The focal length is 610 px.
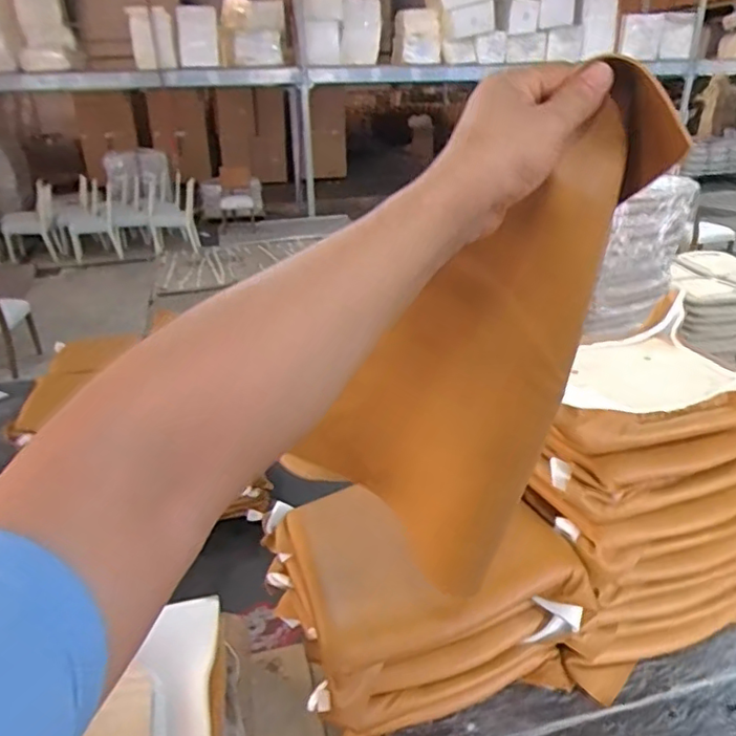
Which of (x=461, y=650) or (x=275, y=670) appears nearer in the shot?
(x=461, y=650)

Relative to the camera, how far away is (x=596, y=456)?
3.438 feet

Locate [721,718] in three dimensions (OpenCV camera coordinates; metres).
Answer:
(0.663, 0.657, 1.138)

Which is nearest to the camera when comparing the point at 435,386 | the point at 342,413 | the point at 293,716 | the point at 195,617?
the point at 435,386

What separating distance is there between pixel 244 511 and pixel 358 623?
1755 mm

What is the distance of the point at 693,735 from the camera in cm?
111.4

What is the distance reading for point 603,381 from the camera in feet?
4.111

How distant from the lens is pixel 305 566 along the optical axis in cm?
123.1

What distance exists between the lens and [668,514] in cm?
111.2

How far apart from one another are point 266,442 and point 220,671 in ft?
2.018

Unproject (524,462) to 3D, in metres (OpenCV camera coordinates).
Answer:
(0.160, 0.097, 0.619)

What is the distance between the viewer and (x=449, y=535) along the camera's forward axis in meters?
0.716

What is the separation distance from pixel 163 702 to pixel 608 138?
2.617 feet

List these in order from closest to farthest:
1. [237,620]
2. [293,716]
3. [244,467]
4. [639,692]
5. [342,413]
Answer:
1. [244,467]
2. [342,413]
3. [237,620]
4. [639,692]
5. [293,716]

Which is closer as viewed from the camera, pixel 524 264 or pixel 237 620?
pixel 524 264

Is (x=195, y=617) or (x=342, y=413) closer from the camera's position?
(x=342, y=413)

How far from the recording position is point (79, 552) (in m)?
0.239

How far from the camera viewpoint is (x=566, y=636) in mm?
1195

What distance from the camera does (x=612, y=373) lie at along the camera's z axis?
126.4cm

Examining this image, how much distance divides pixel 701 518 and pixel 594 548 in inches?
8.86

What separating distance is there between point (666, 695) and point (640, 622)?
0.139 metres

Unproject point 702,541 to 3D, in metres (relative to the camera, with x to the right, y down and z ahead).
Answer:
(0.642, 0.332, 1.163)

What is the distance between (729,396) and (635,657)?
577 mm
